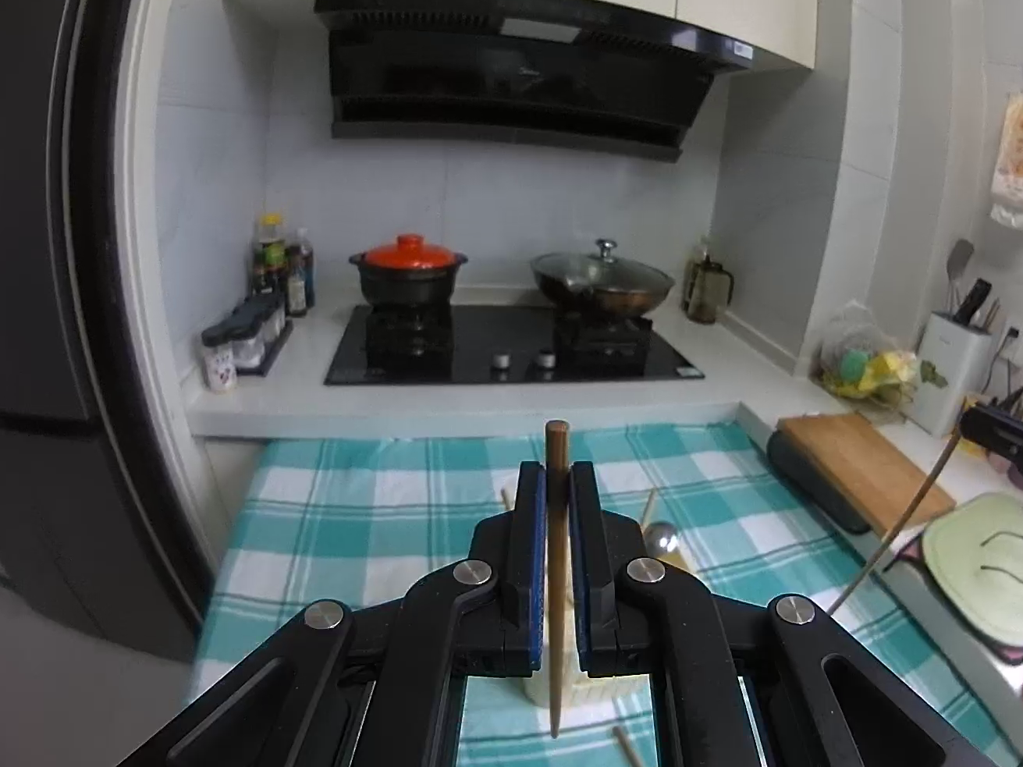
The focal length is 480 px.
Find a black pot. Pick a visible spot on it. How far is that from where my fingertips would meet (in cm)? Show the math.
Where the fingertips would meet: at (551, 479), depth ≈ 13.1 cm
Black pot: at (384, 285), depth ≈ 89.1 cm
Ahead = object depth − fingertip depth = 89.1 − 13.1 = 76.0 cm
Right of the fingertips ≈ -32.5 cm
Down from the fingertips ≈ -16.6 cm
Straight-line distance = √(ahead² + right² + down²) = √(76.0² + (-32.5)² + (-16.6)²) = 84.3 cm
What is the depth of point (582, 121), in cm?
106.6
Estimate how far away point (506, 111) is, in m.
1.013
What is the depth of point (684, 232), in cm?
135.0
